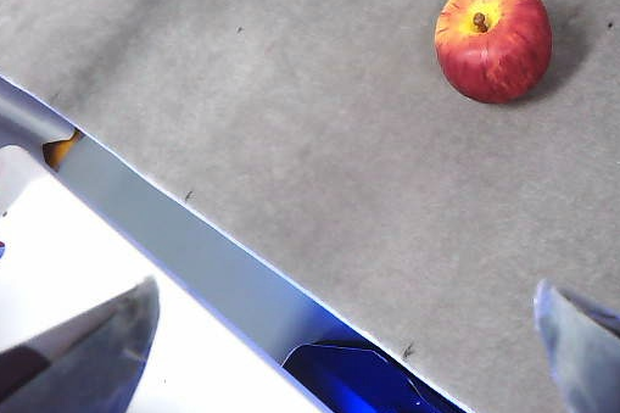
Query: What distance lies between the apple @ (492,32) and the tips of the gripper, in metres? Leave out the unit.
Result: 0.238
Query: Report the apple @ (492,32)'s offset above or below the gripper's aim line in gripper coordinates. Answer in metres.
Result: up 0.042
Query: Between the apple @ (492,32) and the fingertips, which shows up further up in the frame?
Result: the apple @ (492,32)
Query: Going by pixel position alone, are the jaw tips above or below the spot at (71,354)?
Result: above
